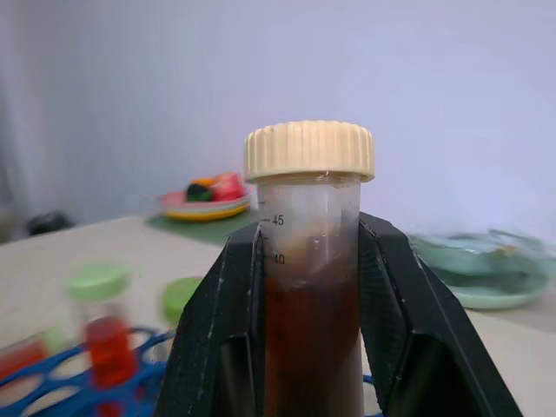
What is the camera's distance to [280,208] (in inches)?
3.29

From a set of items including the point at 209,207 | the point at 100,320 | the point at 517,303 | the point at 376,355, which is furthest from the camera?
the point at 209,207

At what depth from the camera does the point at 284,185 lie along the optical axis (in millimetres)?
82

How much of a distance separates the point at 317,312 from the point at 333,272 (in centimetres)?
1.0

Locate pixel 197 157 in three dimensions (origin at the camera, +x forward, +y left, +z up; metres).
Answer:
(0.863, 0.192, 0.125)

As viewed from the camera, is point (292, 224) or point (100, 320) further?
point (100, 320)

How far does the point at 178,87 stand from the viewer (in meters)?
0.830

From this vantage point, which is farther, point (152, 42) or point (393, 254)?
point (152, 42)

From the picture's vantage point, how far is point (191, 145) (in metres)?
0.864

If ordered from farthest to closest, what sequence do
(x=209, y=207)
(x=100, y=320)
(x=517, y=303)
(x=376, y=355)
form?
(x=209, y=207) > (x=517, y=303) > (x=100, y=320) > (x=376, y=355)

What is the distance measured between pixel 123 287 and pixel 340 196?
17.9 cm

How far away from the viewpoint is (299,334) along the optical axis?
0.273ft

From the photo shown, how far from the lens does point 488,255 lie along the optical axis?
1.360ft

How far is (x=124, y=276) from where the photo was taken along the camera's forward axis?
0.216 metres

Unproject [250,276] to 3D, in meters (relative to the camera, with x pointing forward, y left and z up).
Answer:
(0.071, 0.005, -0.014)

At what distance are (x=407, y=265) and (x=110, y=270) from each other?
0.200m

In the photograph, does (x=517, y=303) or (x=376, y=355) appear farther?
(x=517, y=303)

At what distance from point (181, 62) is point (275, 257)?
83.5cm

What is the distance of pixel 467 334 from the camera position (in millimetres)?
59

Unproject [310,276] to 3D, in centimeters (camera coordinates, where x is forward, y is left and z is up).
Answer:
(8.1, -0.9, -1.6)

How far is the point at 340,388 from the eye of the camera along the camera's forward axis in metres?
0.087

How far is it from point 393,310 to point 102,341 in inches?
8.04

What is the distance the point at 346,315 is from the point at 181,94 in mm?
839
